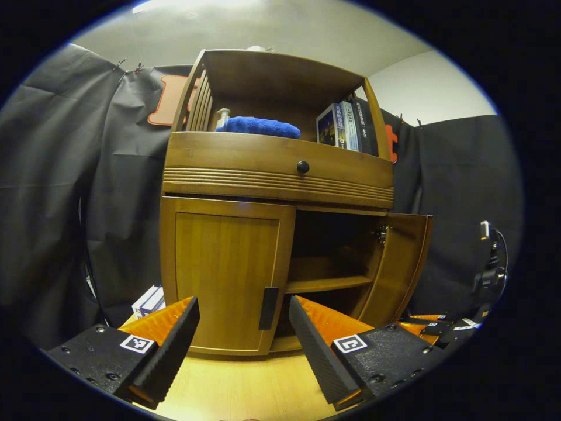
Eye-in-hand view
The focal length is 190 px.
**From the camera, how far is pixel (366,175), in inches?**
Around 16.4in

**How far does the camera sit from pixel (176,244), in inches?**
Around 12.6in

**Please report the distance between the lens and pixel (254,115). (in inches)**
Around 29.2in

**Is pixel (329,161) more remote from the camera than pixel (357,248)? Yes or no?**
No

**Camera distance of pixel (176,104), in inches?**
Around 25.2in

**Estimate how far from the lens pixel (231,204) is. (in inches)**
Around 13.5in

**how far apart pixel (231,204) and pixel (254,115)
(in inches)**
Around 24.4in

